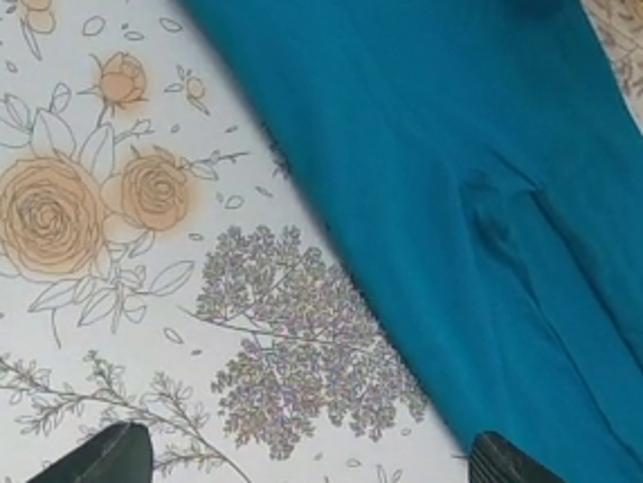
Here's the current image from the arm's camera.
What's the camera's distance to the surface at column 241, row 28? 33.1 cm
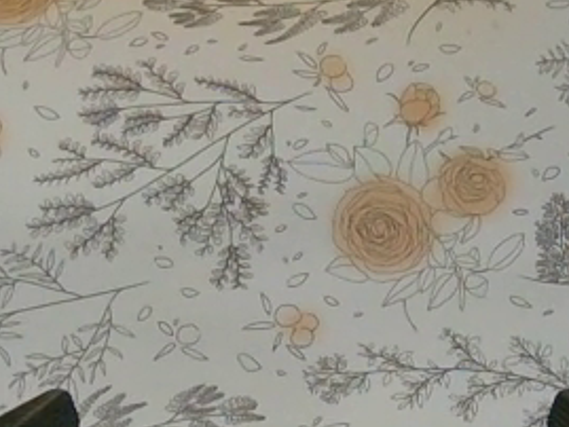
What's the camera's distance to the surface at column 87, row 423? 28.6 cm
